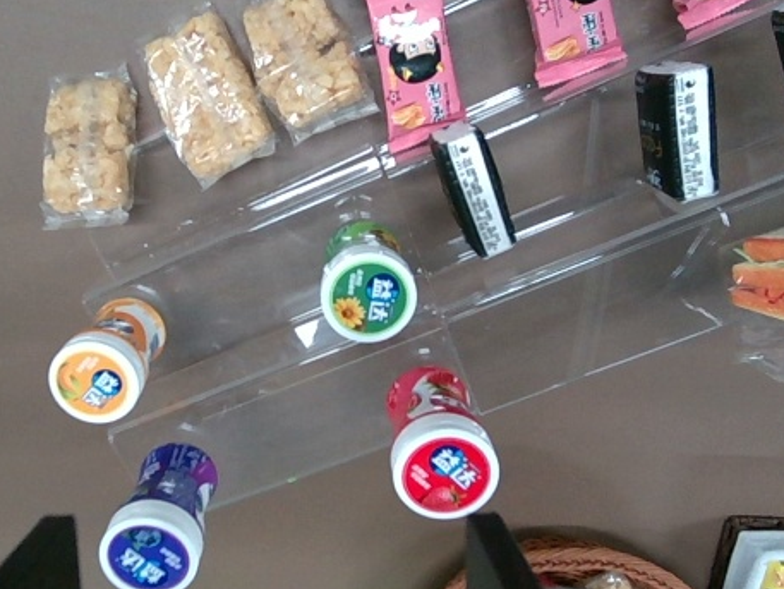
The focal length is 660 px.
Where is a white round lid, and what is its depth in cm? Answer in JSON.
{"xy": [96, 376], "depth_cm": 39.2}
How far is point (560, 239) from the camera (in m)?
0.531
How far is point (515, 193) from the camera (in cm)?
52.1
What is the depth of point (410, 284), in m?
0.375
